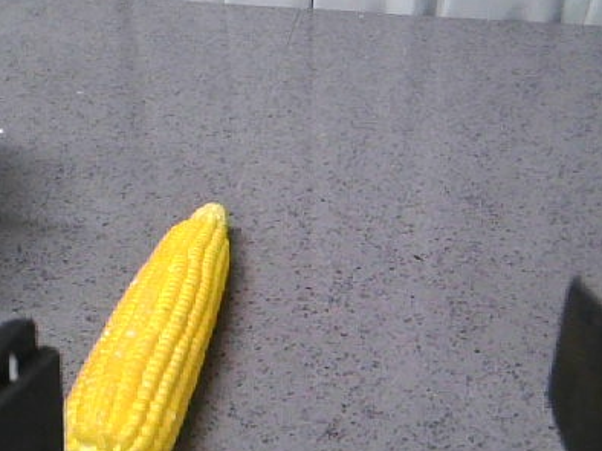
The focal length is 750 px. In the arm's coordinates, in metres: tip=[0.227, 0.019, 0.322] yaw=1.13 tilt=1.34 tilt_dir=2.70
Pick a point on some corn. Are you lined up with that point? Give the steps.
Corn: pixel (156, 347)
Spot straight below the gripper: below the picture
Gap right in the picture ≈ -0.068 m
Gap up in the picture ≈ 0.158 m
Picture right, in the arm's axes = (cos(yaw), sin(yaw)) = (cos(1.13), sin(1.13)) = (0.427, 0.904)
Picture up, in the arm's axes = (-sin(yaw), cos(yaw)) = (-0.904, 0.427)
Move = gap right * picture right + gap up * picture up = -0.068 * (0.427, 0.904) + 0.158 * (-0.904, 0.427) = (-0.172, 0.006) m
New position = tip + move = (0.227, 0.019) + (-0.172, 0.006) = (0.055, 0.025) m
Length of the move = sqrt((-0.172)^2 + 0.006^2) = 0.172 m
Lined up (within 0.02 m)? 0.172 >= 0.02, so no
